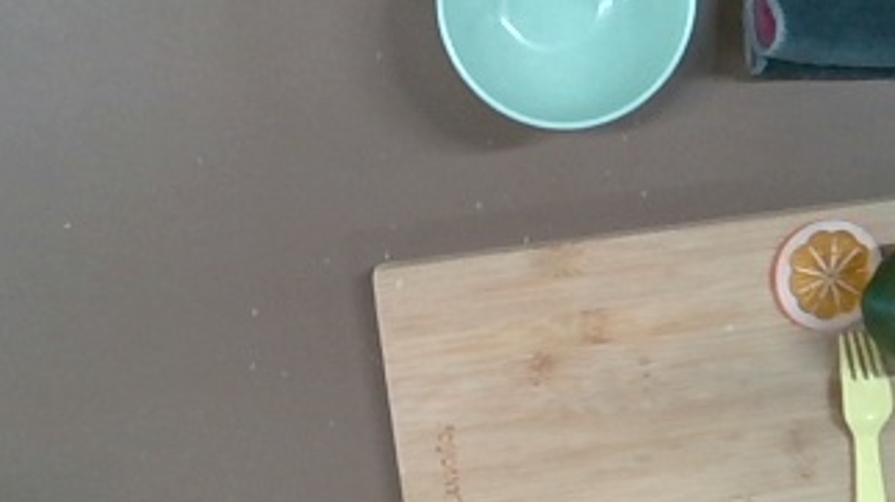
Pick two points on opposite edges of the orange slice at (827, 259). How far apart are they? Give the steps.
True size ≈ 5.9 cm
Edge pixels: (804, 326), (842, 219)
Apparent size = √((842 − 804)² + (326 − 219)²) = 114 px
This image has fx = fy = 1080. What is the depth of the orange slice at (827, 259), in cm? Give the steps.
Depth = focal length × true size / apparent size = 1080 × 5.9 / 114 = 55.9 cm
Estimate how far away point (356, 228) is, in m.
0.561
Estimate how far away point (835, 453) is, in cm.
57.0
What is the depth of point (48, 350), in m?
0.567
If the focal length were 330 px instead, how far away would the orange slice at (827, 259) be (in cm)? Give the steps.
Depth = focal length × true size / apparent size = 330 × 5.9 / 114 = 17.1 cm
